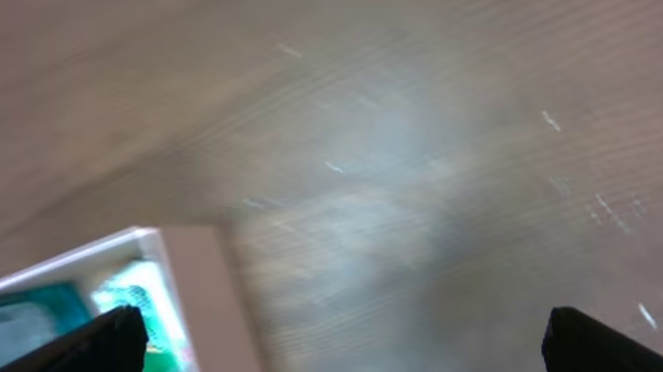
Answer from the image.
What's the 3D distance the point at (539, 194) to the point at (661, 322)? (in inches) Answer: 4.8
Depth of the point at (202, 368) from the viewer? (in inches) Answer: 10.4
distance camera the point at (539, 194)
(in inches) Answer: 12.4
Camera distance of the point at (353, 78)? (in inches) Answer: 13.7
